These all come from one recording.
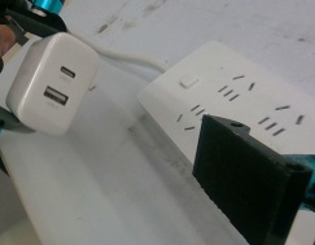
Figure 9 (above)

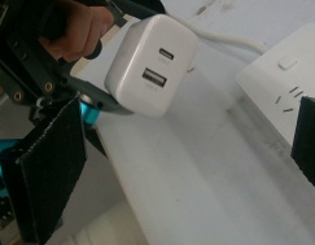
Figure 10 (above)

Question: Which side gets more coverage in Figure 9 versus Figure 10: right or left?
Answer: right

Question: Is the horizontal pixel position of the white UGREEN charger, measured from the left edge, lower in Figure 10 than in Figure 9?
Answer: no

